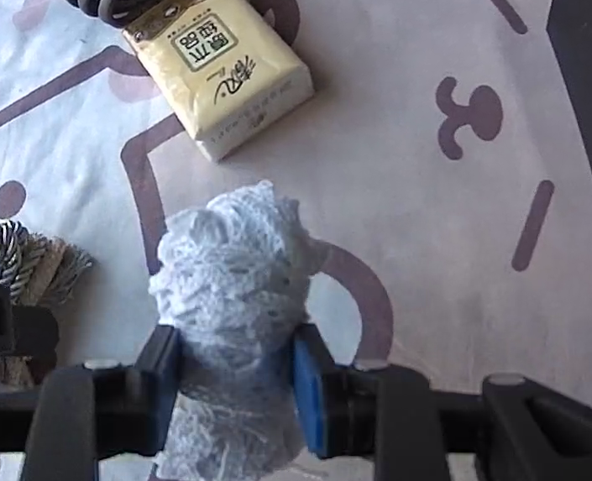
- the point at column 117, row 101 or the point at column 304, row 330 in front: The point at column 304, row 330.
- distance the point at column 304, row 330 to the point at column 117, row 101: 7.6 inches.
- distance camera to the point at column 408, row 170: 9.7 inches.
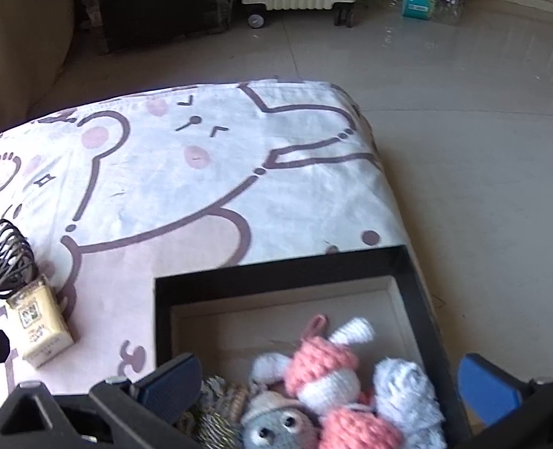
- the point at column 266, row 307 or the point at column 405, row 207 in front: The point at column 266, row 307.
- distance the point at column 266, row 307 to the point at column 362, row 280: 3.5 inches.
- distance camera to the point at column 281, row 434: 9.2 inches.
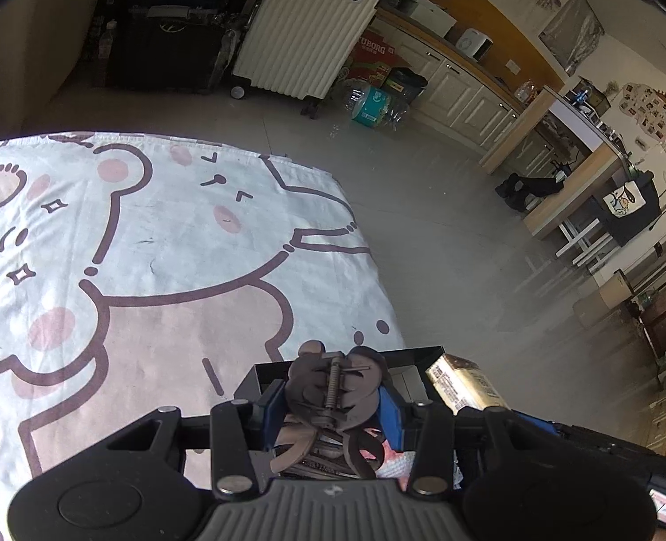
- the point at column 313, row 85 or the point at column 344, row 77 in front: The point at column 313, row 85.
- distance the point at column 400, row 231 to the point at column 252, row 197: 22.0 inches.
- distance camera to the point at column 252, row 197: 17.2 inches.
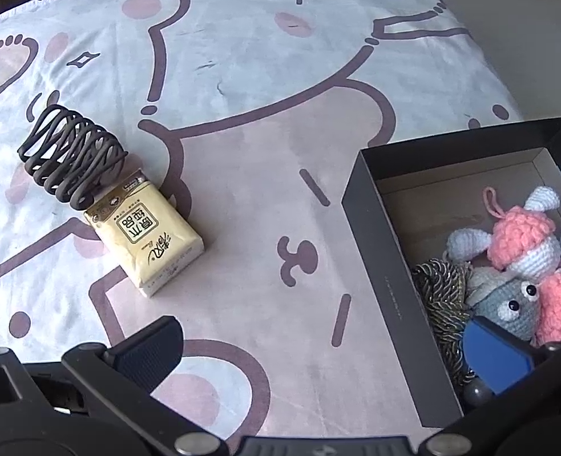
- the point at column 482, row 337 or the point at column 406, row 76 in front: The point at column 482, row 337.
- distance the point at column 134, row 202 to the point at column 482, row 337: 9.5 inches.
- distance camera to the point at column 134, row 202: 11.3 inches.
